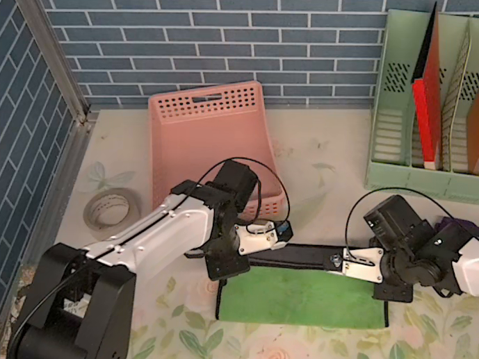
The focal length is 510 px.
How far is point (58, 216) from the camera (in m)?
1.059
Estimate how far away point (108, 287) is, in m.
0.468
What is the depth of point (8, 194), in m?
0.975
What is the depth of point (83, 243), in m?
0.993
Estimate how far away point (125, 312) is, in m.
0.482
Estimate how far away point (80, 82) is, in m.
1.205
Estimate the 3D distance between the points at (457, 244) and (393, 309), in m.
0.314
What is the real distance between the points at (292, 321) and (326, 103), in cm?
55.9
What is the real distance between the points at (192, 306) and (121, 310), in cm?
46.6
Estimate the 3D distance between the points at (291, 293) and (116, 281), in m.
0.493
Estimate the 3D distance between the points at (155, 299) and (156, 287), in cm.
2.1
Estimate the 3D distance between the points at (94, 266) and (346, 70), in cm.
80.2
